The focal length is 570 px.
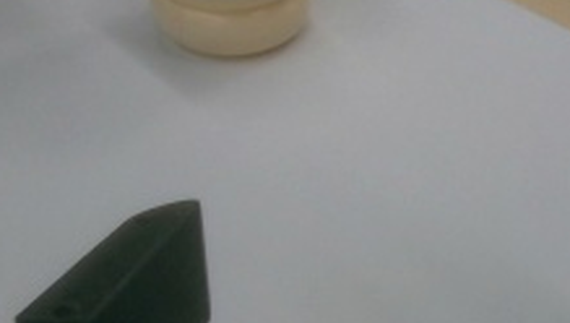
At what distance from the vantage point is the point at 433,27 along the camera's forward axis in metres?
0.397

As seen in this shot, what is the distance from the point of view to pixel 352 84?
0.351 m

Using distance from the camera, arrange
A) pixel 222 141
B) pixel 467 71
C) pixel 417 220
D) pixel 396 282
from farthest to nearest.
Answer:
pixel 467 71, pixel 222 141, pixel 417 220, pixel 396 282

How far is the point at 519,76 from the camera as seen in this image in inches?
13.98

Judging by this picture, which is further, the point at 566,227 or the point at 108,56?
the point at 108,56

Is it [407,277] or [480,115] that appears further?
[480,115]

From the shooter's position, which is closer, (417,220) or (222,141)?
(417,220)

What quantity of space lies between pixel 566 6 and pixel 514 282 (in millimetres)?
315

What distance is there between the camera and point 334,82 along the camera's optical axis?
0.354 meters

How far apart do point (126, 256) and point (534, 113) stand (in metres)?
0.304

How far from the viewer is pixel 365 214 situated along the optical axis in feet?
0.904

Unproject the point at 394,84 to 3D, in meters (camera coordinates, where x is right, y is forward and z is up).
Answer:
(0.069, 0.350, 0.048)

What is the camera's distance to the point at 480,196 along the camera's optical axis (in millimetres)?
281

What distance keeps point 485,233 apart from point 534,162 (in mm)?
63

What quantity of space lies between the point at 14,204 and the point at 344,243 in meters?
0.159

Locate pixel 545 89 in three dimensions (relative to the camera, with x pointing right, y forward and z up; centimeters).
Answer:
(16.6, 34.4, 4.6)

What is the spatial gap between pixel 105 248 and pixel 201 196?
205 millimetres

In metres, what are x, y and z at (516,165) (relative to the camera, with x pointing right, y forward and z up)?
(0.127, 0.296, -0.002)

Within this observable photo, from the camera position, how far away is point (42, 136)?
12.77 inches

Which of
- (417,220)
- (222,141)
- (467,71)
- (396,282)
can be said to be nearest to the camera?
(396,282)

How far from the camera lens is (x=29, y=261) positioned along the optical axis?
10.44 inches

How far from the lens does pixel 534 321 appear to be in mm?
227

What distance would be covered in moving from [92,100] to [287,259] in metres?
0.161
